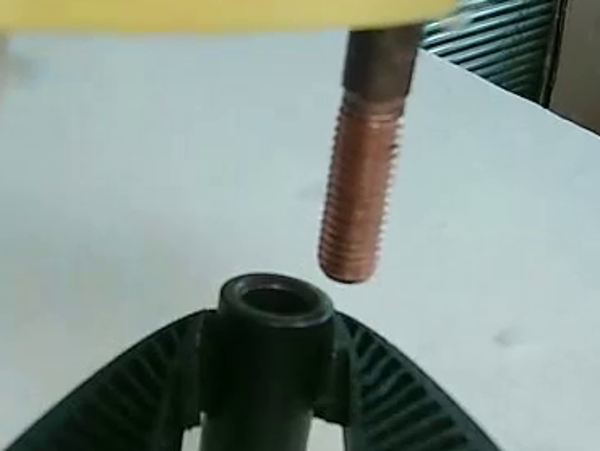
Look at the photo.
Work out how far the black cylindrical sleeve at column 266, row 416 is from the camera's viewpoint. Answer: About 12.4 cm.
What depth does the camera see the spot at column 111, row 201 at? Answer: About 38.2 cm.
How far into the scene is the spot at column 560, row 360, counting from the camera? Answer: About 32.3 cm.
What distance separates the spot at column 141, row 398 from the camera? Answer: About 10.6 cm.
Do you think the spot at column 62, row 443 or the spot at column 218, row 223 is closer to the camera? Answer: The spot at column 62, row 443.
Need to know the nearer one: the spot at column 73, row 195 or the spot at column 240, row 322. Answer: The spot at column 240, row 322.
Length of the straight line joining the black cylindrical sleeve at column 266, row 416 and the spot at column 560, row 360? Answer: About 23.4 cm.
